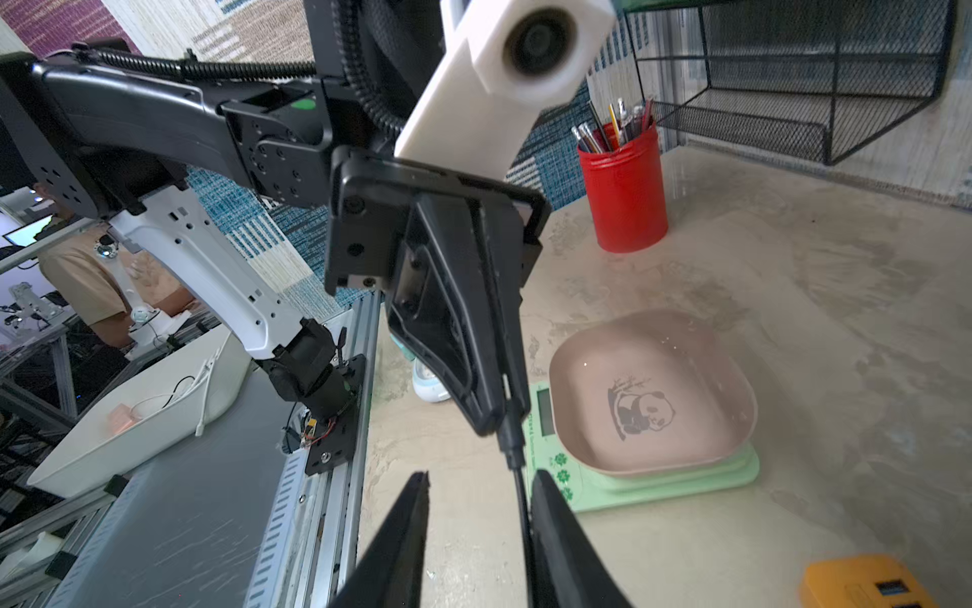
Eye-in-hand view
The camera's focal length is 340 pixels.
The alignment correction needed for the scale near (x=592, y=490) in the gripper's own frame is 99 mm to the right and 192 mm down.
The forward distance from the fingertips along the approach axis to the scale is 143 mm.
